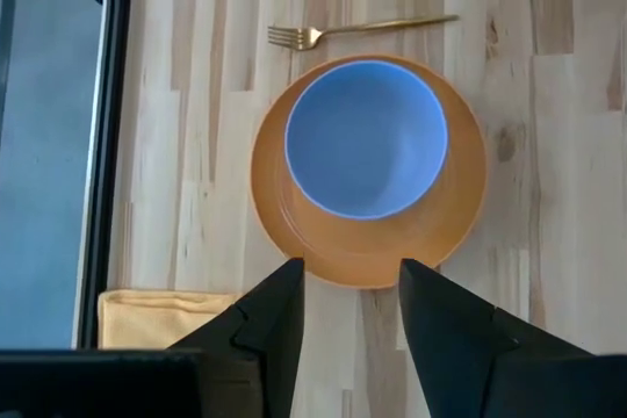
Prompt: If the image were rotated by four quarter turns, would the yellow cloth near (148, 317) sit on the right or left?
a: right b: left
Response: b

Prompt: If a grasp were aimed at the exact centre of this view, on which side of the gripper would the yellow cloth near (148, 317) be, left or right?
a: right b: left
Response: b

